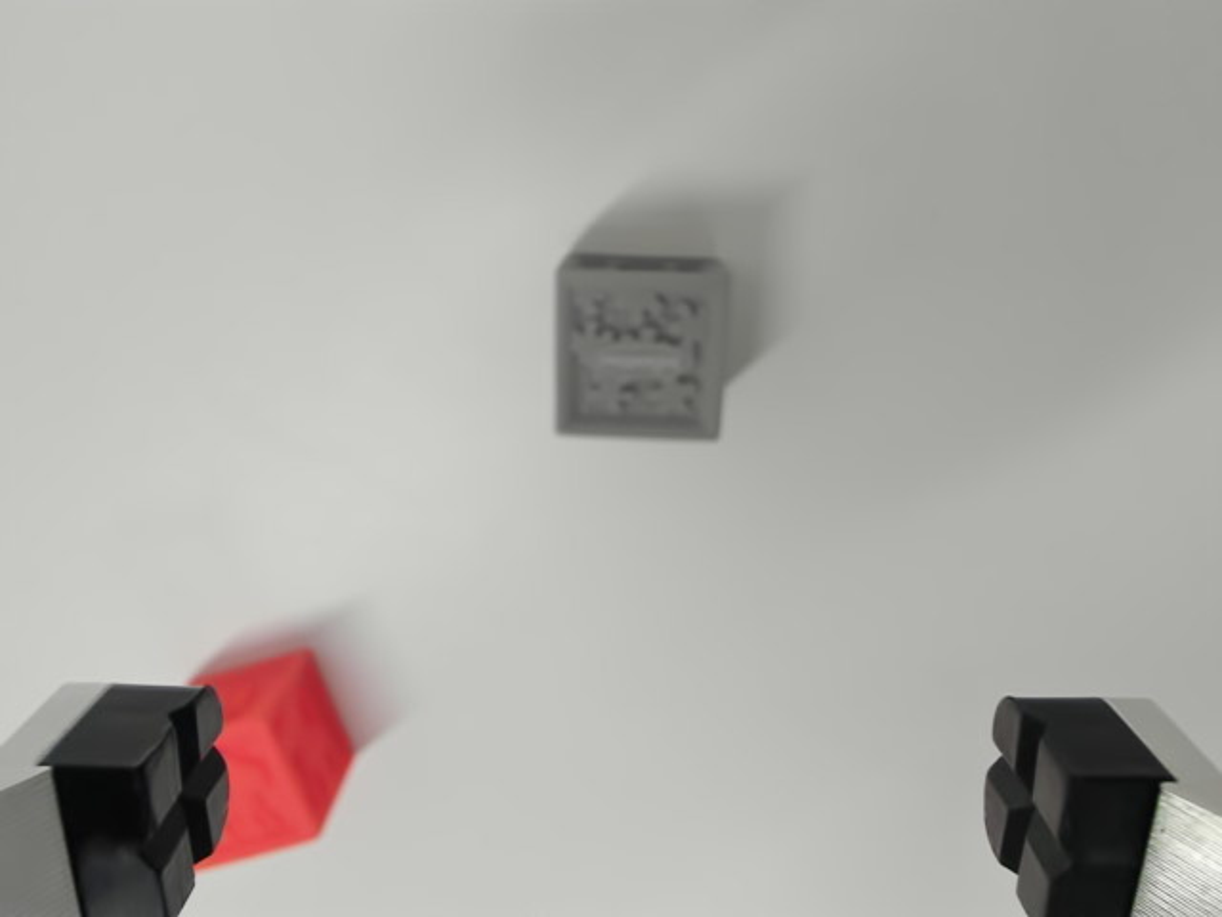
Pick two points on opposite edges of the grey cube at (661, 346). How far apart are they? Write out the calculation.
True size ≈ 5.3 cm
Endpoints: (557, 343), (723, 349)
Size in the image = √((723 - 557)² + (349 - 343)²) = 166 px
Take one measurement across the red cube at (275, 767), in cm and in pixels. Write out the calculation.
True size ≈ 7.1 cm
Endpoints: (273, 658), (277, 847)
Size in the image = √((277 - 273)² + (847 - 658)²) = 189 px
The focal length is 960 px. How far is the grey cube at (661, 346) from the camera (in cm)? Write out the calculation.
Depth = focal length × true size / size in the image = 960 × 5.3 / 166 = 30.7 cm
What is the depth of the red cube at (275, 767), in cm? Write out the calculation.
Depth = focal length × true size / size in the image = 960 × 7.1 / 189 = 36.1 cm
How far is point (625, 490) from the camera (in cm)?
37.5
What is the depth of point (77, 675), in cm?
40.1
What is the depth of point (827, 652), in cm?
39.5
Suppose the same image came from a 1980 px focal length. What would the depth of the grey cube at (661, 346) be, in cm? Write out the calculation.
Depth = focal length × true size / size in the image = 1980 × 5.3 / 166 = 63.2 cm
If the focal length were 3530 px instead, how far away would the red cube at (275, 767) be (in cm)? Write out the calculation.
Depth = focal length × true size / size in the image = 3530 × 7.1 / 189 = 132.6 cm
